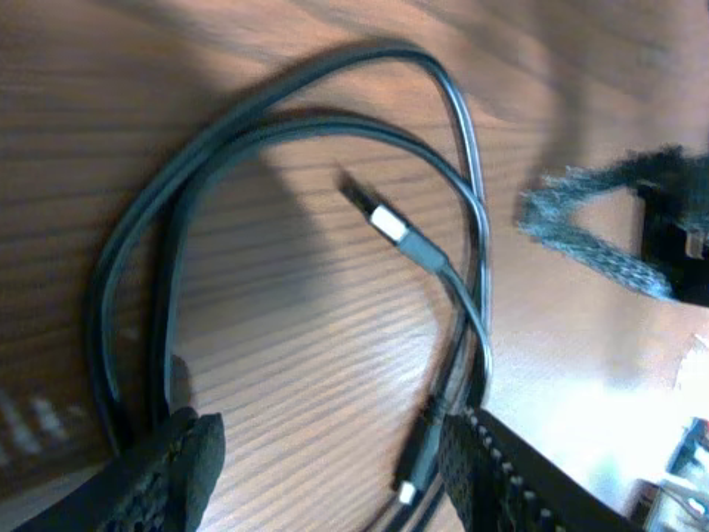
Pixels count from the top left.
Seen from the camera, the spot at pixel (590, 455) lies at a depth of 34.1 cm.
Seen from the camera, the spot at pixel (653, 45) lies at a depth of 32.0 cm.
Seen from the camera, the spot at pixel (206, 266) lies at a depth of 9.6 cm.
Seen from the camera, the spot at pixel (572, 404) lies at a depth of 29.3 cm.
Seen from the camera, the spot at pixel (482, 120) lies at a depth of 17.0 cm.
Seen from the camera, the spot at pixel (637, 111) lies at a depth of 31.2 cm.
